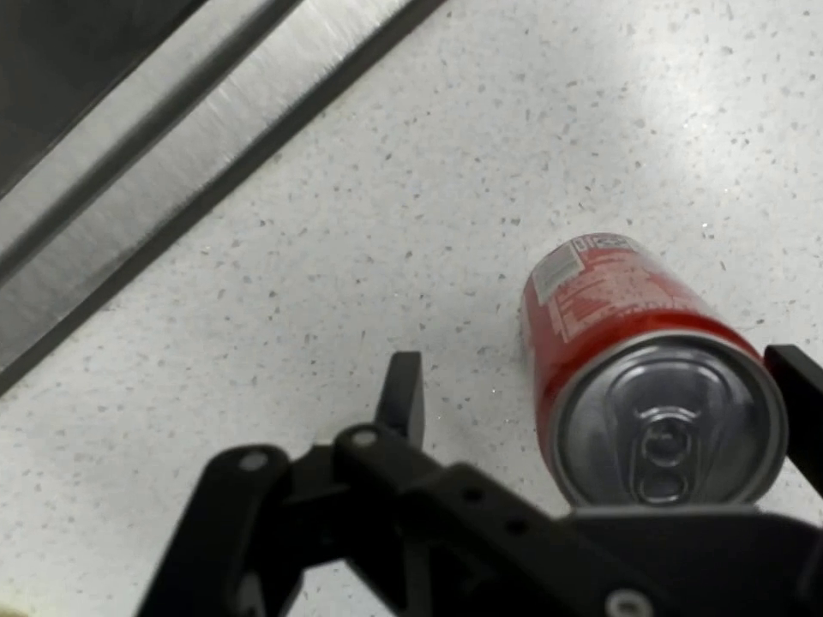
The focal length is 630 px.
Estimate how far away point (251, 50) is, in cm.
20.8
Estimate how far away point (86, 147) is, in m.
0.222
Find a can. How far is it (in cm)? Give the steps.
Location: (659, 401)
Endpoints: (534, 388), (759, 354)
Size in pixels = √((759 - 534)² + (388 - 354)²) = 228 px
True size ≈ 5.0 cm
Distance = focal length · true size / size in pixels = 630 · 5.0 / 228 = 13.8 cm
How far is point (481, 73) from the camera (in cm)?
21.6
